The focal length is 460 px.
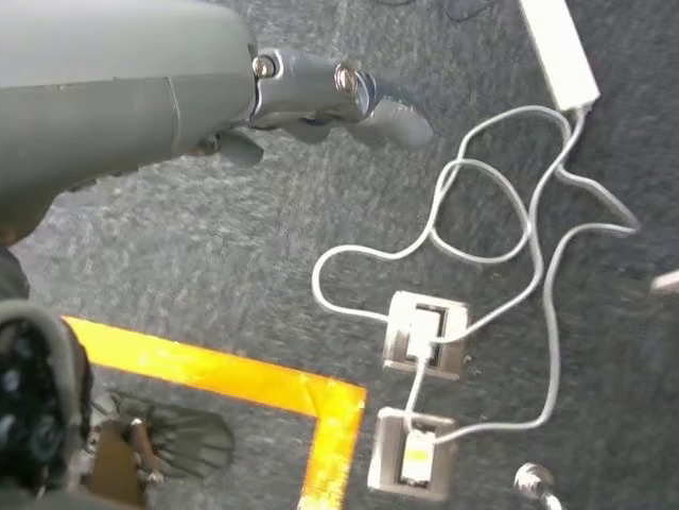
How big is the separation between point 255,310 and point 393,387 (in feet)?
0.84

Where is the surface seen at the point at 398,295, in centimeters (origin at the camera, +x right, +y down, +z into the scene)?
(9.5, 6.7, 75.6)

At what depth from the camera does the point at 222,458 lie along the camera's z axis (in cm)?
73.1

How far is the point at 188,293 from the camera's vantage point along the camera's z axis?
0.76 meters

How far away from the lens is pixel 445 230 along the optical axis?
772mm

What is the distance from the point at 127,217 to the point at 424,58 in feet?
1.92

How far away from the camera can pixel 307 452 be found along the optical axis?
2.421 ft

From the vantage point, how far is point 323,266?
0.76 metres

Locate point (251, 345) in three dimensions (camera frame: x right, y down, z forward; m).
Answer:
(-0.145, 0.149, 0.750)

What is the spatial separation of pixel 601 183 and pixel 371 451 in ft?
1.91

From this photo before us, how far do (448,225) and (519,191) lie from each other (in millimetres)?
134

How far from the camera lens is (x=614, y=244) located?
0.77 meters

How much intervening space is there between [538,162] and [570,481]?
513 mm

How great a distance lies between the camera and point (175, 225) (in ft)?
2.52

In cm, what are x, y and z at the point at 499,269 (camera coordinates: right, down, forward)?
(26.2, 2.3, 76.7)

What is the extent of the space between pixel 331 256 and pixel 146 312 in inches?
12.78

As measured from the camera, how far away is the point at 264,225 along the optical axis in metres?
0.77

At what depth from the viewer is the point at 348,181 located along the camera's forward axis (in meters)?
0.78
